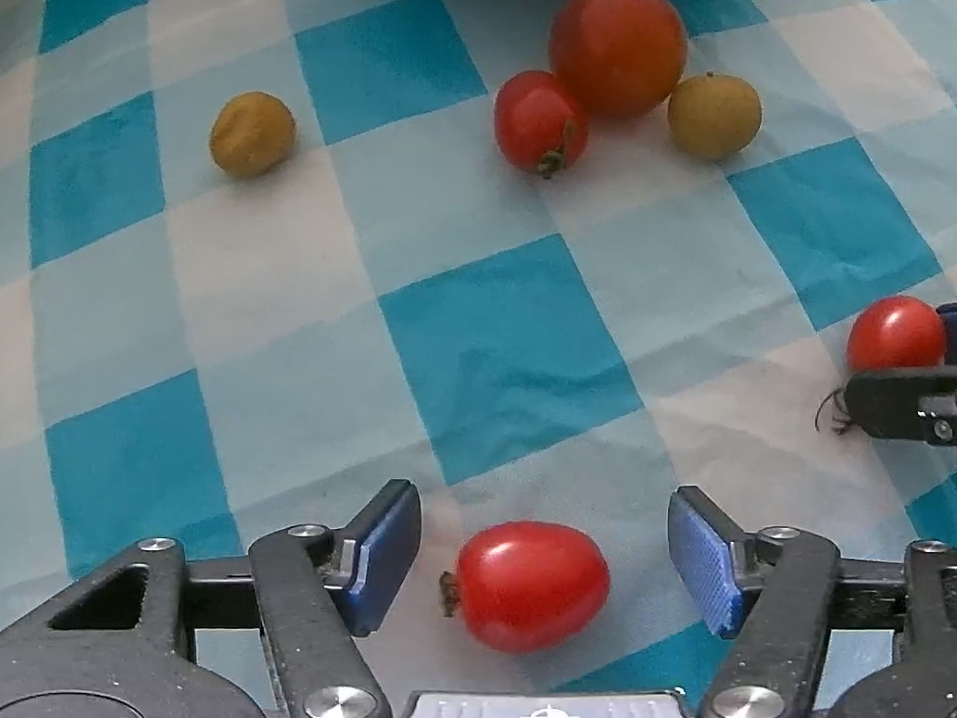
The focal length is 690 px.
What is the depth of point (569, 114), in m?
0.190
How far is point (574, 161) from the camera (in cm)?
20.8
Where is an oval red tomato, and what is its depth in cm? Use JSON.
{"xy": [532, 582], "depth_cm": 13.1}
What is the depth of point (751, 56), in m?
0.228
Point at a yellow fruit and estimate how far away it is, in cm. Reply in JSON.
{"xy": [712, 109], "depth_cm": 19.3}
